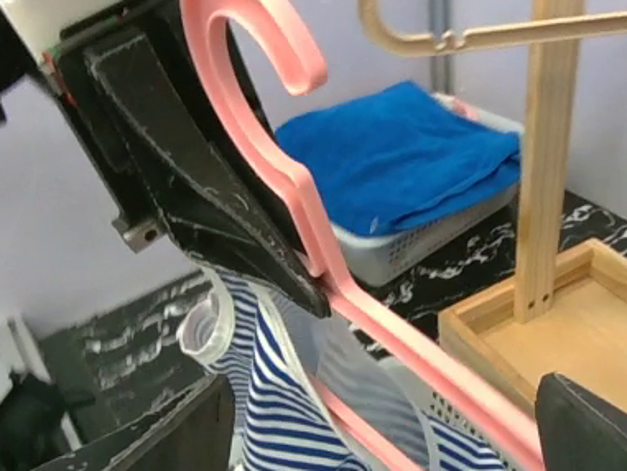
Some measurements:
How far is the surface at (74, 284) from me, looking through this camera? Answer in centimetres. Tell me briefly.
The surface at (74, 284) is at a depth of 91.6 centimetres.
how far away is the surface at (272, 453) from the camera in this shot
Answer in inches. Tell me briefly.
The range from the camera to the surface at (272, 453) is 14.0 inches.
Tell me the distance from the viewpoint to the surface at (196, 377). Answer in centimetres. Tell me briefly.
The surface at (196, 377) is at a depth of 75.6 centimetres.
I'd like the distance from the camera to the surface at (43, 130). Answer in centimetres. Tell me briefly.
The range from the camera to the surface at (43, 130) is 81.3 centimetres.
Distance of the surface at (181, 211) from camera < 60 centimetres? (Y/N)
Y
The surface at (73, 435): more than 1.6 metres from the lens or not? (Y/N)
N
